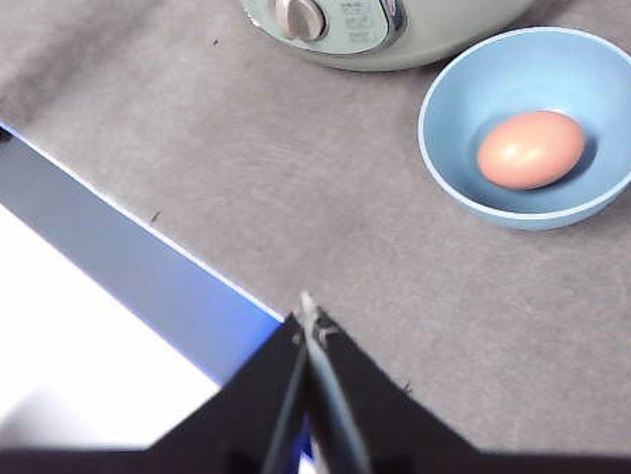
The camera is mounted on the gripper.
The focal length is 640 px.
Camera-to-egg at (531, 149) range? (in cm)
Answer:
35.1 cm
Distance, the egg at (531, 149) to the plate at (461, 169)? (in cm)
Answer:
4.2 cm
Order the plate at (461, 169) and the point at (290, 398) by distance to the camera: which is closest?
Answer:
The point at (290, 398)
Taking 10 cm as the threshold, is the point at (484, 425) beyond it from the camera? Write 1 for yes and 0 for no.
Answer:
1
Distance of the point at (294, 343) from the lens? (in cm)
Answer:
11.3 cm
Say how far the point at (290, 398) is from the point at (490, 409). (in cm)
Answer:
27.0 cm
